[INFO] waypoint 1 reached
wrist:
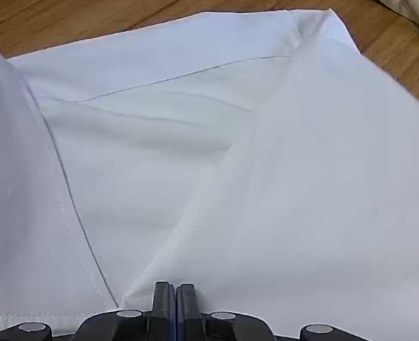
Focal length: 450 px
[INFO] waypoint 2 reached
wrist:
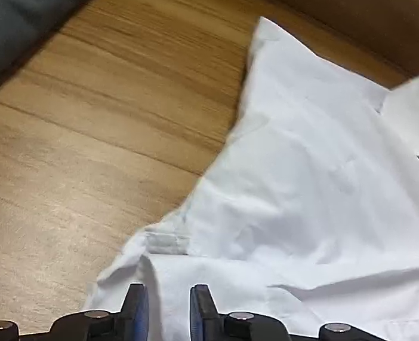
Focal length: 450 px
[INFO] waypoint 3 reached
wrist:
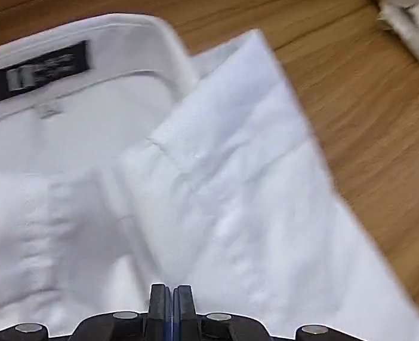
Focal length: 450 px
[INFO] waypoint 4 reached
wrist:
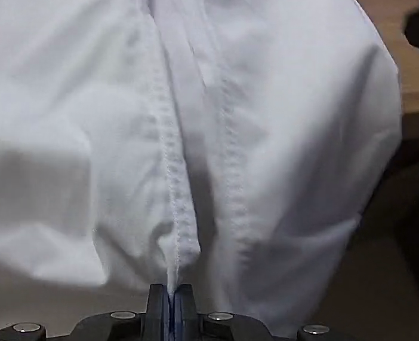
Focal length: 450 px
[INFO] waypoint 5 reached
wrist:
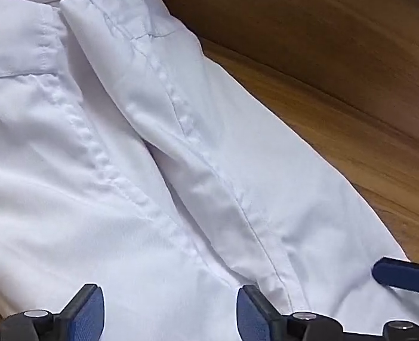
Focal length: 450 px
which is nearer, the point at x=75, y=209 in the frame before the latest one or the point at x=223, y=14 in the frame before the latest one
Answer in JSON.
{"answer": "point at x=75, y=209 in the frame before the latest one"}

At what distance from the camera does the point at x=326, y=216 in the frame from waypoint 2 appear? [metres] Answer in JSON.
{"answer_m": 0.266}

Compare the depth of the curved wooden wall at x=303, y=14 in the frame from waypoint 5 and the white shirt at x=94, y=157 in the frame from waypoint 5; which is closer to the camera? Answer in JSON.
{"answer": "white shirt"}

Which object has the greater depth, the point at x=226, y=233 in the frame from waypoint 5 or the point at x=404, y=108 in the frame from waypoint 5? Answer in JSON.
{"answer": "point at x=404, y=108 in the frame from waypoint 5"}

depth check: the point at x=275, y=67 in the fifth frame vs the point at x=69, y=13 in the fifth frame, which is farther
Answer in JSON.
{"answer": "point at x=275, y=67 in the fifth frame"}

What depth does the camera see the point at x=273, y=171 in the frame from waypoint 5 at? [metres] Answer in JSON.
{"answer_m": 0.270}

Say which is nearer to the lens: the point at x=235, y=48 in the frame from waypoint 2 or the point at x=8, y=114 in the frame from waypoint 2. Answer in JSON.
{"answer": "point at x=8, y=114 in the frame from waypoint 2"}

